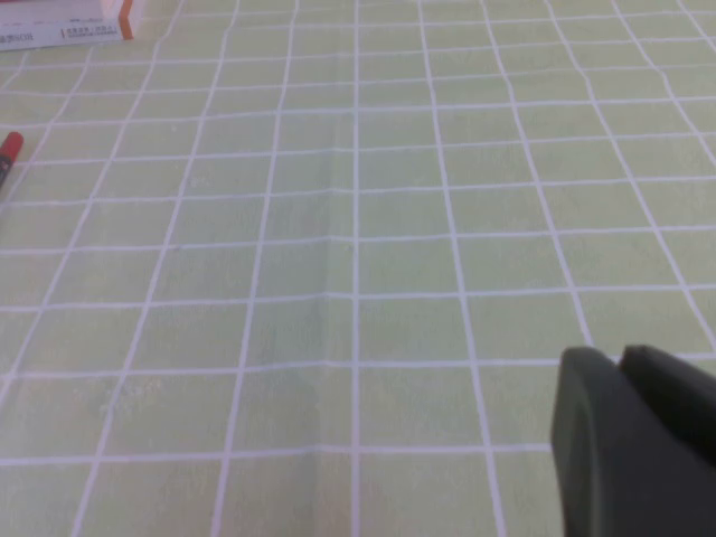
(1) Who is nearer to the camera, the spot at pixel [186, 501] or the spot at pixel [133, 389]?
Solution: the spot at pixel [186, 501]
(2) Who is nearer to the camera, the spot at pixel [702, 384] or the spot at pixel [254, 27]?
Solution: the spot at pixel [702, 384]
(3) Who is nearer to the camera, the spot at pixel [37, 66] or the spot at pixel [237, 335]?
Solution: the spot at pixel [237, 335]
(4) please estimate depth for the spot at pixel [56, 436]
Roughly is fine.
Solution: ~10 inches
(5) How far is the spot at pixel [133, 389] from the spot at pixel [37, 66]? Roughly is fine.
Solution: ~13 inches
